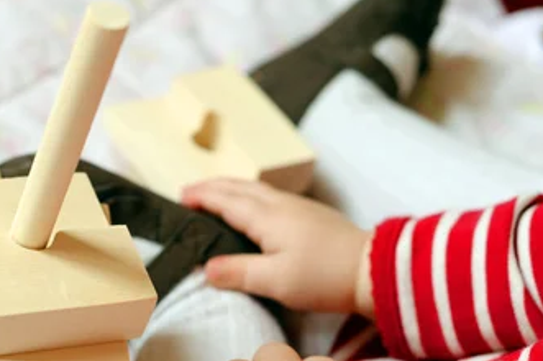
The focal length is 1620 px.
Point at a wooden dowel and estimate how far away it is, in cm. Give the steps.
Pixel: (68, 123)
Endpoints: (25, 245), (110, 5)
Size in the image = sqrt((110 - 25)^2 + (245 - 5)^2) = 255 px
Real size ≈ 7.9 cm
Depth = focal length * real size / size in the image = 1620 * 7.9 / 255 = 50.2 cm
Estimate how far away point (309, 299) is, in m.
0.642
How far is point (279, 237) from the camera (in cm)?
64.5
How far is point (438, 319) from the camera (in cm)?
61.6
